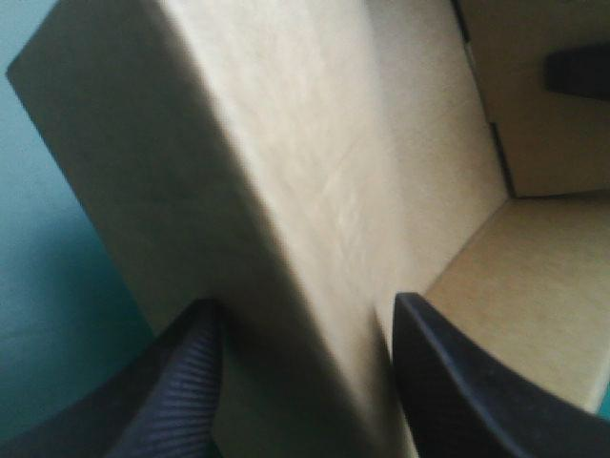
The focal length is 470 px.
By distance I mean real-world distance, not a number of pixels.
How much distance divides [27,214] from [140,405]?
0.237 metres

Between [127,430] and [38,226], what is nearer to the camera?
[127,430]

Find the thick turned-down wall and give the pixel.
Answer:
[286,144]

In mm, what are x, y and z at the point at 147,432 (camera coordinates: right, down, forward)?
(-23, 33, 70)

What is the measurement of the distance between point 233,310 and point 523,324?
0.462 ft

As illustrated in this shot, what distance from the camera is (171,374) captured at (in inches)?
3.29

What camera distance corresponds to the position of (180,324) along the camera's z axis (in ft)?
0.331

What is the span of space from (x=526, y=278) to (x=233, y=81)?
194mm

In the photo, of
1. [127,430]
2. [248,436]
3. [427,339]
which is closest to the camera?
[127,430]

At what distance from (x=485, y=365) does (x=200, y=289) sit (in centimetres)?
7.0

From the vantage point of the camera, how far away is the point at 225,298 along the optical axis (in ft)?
0.377

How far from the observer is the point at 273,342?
0.111 metres

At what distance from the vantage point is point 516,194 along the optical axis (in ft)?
1.056

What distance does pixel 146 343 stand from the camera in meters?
0.282

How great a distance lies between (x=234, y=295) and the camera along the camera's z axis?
0.111 metres

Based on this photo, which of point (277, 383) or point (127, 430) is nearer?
point (127, 430)

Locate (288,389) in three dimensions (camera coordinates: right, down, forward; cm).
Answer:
(-0.3, 4.6, 11.7)

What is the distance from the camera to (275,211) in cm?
9.4
